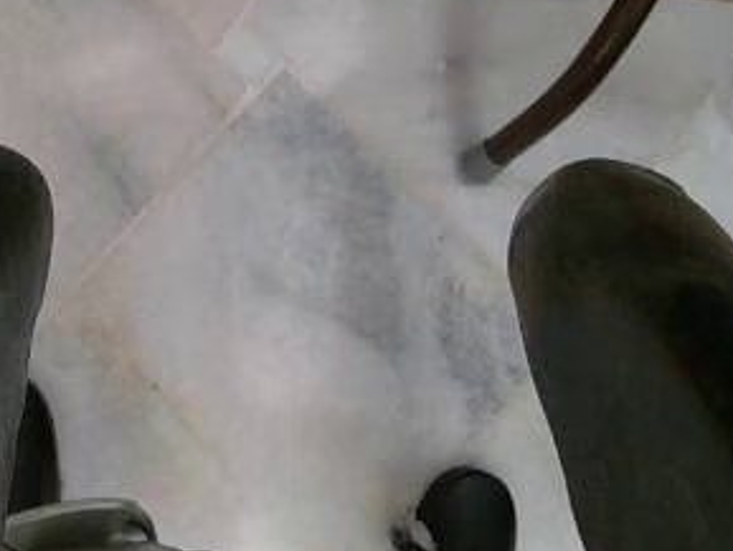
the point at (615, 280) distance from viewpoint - 3.5in
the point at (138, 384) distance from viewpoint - 25.5in
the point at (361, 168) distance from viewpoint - 27.8in
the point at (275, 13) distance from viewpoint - 27.1in
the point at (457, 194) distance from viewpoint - 28.7in
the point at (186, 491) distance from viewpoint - 25.8in
